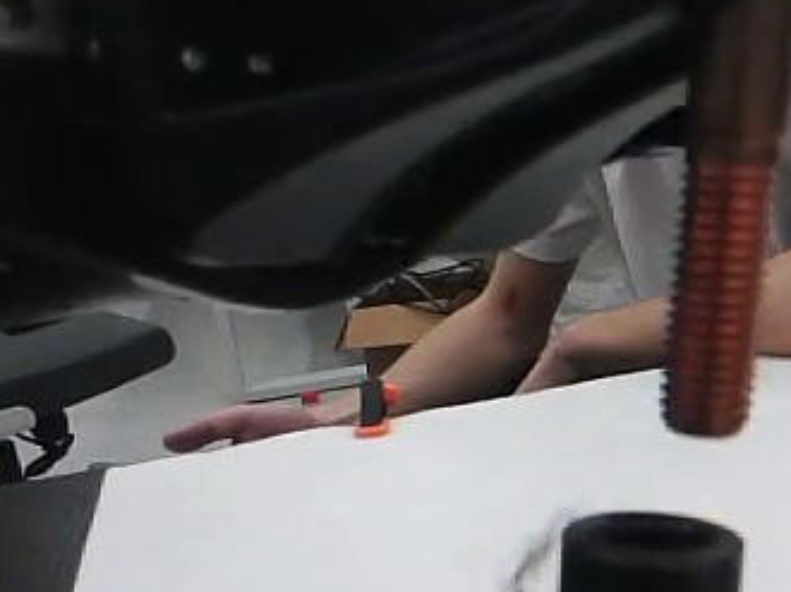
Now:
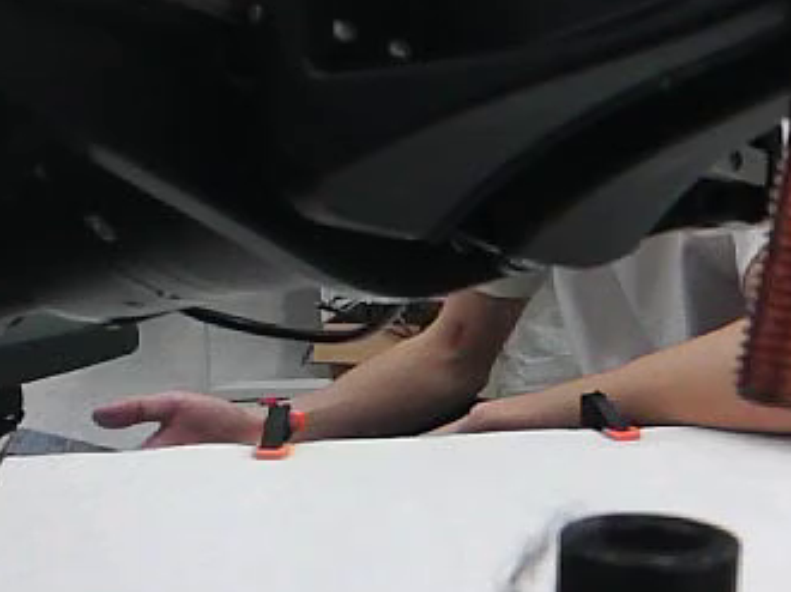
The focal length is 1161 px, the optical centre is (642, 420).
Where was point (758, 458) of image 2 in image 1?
out of view
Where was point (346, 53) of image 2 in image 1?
moved
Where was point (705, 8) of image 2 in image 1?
moved
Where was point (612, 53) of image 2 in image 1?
moved
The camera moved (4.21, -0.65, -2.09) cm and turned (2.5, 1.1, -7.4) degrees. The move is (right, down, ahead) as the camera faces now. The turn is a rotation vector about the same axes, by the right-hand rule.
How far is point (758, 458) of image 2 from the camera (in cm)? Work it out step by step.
Same point in image 1: out of view, so can't triangulate
Estimated depth ≈ 63.3 cm
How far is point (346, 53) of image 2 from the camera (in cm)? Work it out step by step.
Same point in image 1: it moved, so can't triangulate
Estimated depth ≈ 13.1 cm
